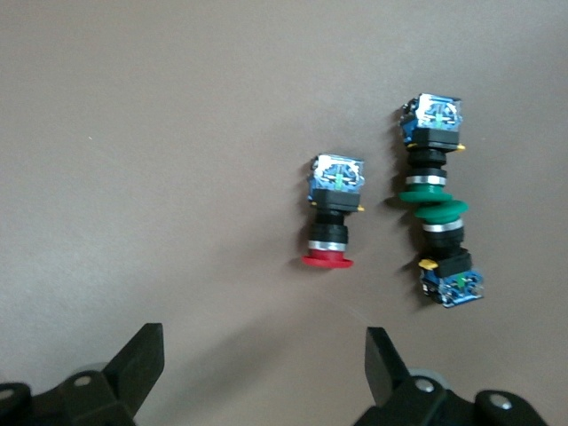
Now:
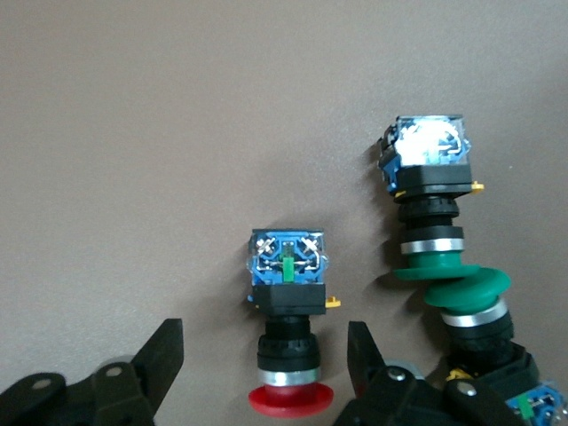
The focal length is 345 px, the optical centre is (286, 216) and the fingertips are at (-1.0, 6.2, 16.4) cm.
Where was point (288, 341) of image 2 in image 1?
[333, 225]
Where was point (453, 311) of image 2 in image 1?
[430, 222]
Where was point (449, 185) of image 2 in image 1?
[444, 144]
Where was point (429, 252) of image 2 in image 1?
[423, 183]
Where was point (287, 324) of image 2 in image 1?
[333, 215]
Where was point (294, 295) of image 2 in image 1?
[340, 198]
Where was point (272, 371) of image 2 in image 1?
[320, 241]
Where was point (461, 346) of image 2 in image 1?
[431, 244]
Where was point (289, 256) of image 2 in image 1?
[340, 173]
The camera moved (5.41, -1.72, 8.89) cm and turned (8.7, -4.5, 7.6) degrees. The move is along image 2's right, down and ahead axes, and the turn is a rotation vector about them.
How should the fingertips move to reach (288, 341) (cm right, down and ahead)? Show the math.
In image 1: (333, 225)
Lens distortion: small
Without the rotation = (333, 225) rotated by (-8.7, 4.5, -7.6) degrees = (366, 270)
Disparity in x = 366 - 288 = 78 px
Pixels from centre = 366 - 286 = 80 px
Depth = (focal length * move right - pixels from centre * move ahead) / disparity = (345 * 5.41 - 80 * 8.89) / 78 = (1866.45 - 711.2) / 78 = 1155.25 / 78 = 14.8 cm
Right of the camera = (x - centre x) * depth / focal length = (288 - 286) * 14.8 / 345 = 0.1 cm
Down from the camera = (y - centre y) * depth / focal length = (341 - 216) * 14.8 / 345 = 5.4 cm
From the fingertips = (right, down, depth) - fingertips = (0.1, 5.4, 14.8) - (-1.0, 6.2, 16.4) = (1.1, -0.8, -1.6) cm
Is that point where the fingertips would close? yes
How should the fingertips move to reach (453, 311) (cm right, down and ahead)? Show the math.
In image 1: (430, 222)
Lens distortion: small
Without the rotation = (430, 222) rotated by (-8.7, 4.5, -7.6) degrees = (468, 254)
Disparity in y = 254 - 311 = -57 px
Pixels from centre = 254 - 216 = 38 px
Depth = (focal length * move down - pixels from centre * move ahead) / disparity = (345 * (-1.72) - 38 * 8.89) / (-57) = (-593.4 - 337.82) / (-57) = -931.22 / (-57) = 16.3 cm
Right of the camera = (x - centre x) * depth / focal length = (453 - 286) * 16.3 / 345 = 7.9 cm
Down from the camera = (y - centre y) * depth / focal length = (311 - 216) * 16.3 / 345 = 4.5 cm
From the fingertips = (right, down, depth) - fingertips = (7.9, 4.5, 16.3) - (-1.0, 6.2, 16.4) = (8.9, -1.7, -0.1) cm
Is that point where the fingertips would close? no
